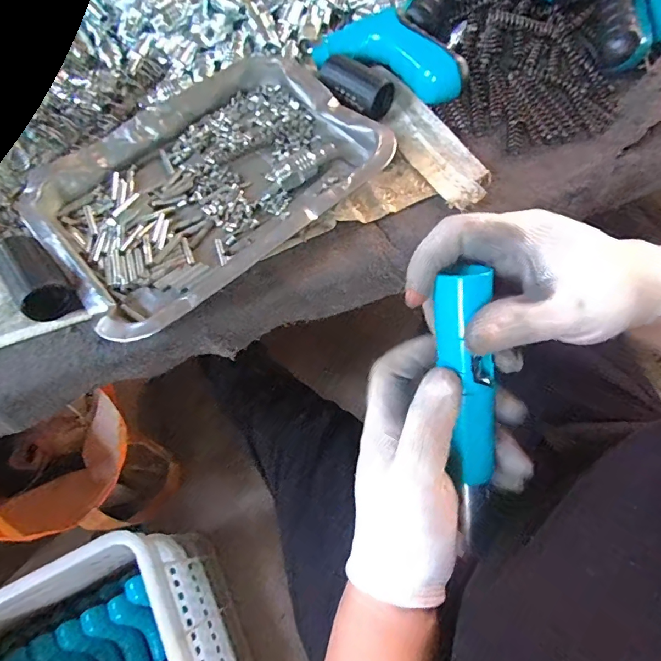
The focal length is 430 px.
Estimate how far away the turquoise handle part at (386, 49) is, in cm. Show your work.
Opposite edges: (322, 39), (462, 89)
Physical size ≈ 12.9 cm
Size in the image = √((462 − 322)² + (89 − 39)²) = 149 px
Distance = focal length × physical size / size in the image = 430 × 12.9 / 149 = 37.2 cm
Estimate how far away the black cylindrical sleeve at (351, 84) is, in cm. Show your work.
Opposite edges: (318, 68), (391, 104)
Physical size ≈ 6.9 cm
Size in the image = √((391 − 318)² + (104 − 68)²) = 81 px
Distance = focal length × physical size / size in the image = 430 × 6.9 / 81 = 36.6 cm
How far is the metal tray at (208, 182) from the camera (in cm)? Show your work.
Opposite edges: (93, 329), (391, 132)
Physical size ≈ 28.0 cm
Size in the image = √((391 − 93)² + (329 − 132)²) = 357 px
Distance = focal length × physical size / size in the image = 430 × 28.0 / 357 = 33.7 cm
